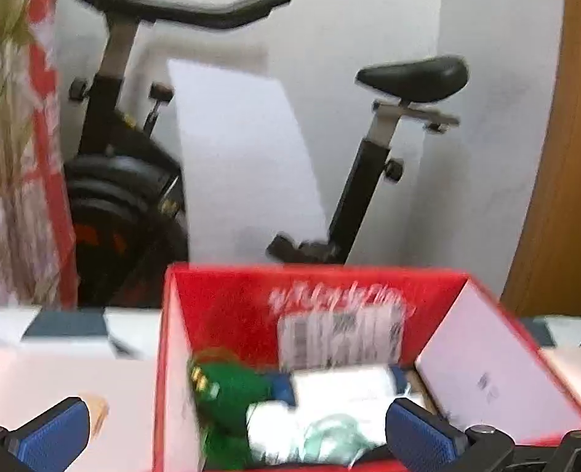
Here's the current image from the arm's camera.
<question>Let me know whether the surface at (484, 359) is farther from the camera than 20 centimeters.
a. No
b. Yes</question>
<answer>b</answer>
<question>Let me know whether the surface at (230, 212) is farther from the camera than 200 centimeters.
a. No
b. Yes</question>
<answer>a</answer>
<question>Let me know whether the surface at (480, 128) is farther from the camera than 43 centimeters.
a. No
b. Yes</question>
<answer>b</answer>
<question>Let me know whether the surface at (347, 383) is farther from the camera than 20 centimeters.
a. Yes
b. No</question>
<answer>a</answer>
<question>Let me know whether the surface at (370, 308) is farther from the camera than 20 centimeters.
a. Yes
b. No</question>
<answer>a</answer>
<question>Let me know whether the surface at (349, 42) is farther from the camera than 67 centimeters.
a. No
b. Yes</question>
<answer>b</answer>
